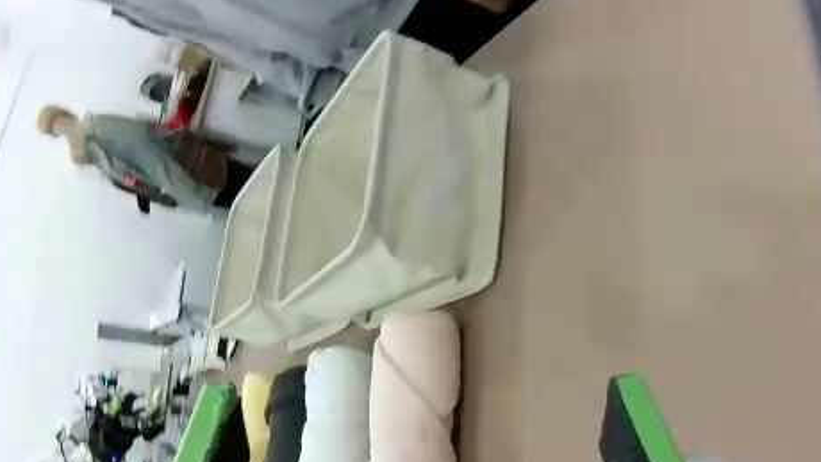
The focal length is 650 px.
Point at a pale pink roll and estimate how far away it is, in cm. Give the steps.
Position in the image: (413, 396)
Opposite edges: (370, 435), (451, 437)
Apparent span = √((451 - 370)² + (437 - 435)²) = 81 px
Physical span ≈ 7.0 cm
Depth = focal length × physical span / apparent span = 650 × 7.0 / 81 = 56.2 cm
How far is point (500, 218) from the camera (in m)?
0.575
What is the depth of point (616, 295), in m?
0.428
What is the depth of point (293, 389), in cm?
80.0
